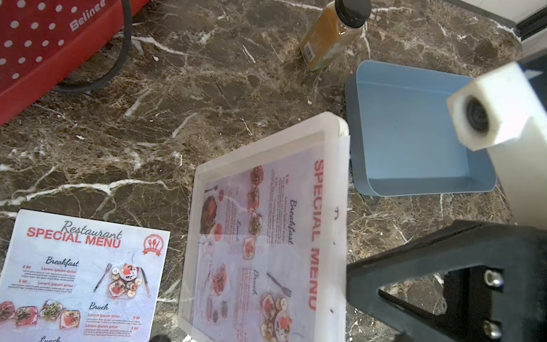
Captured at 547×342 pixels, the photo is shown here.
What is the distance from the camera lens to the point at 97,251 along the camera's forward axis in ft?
0.96

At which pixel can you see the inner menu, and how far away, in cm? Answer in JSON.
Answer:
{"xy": [263, 263], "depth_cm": 19.6}

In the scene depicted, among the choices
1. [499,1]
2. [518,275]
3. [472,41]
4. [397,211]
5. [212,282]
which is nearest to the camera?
[518,275]

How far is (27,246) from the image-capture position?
0.28 metres

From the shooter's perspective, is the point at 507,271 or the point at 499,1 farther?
the point at 499,1

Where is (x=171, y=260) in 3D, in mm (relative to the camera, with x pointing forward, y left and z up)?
(316, 114, -95)

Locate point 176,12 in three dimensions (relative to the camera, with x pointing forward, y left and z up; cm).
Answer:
(37.4, 12.1, 18.5)

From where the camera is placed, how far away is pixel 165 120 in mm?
344

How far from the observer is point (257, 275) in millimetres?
198

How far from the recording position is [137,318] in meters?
0.29

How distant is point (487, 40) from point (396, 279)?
0.68 m

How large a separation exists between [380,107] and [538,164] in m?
0.35

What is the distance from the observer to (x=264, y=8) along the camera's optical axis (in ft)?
1.38

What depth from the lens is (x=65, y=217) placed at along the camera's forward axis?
0.951 ft

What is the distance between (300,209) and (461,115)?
0.10 meters

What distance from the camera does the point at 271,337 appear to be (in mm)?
172

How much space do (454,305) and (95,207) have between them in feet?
1.06

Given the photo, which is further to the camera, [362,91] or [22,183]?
[362,91]
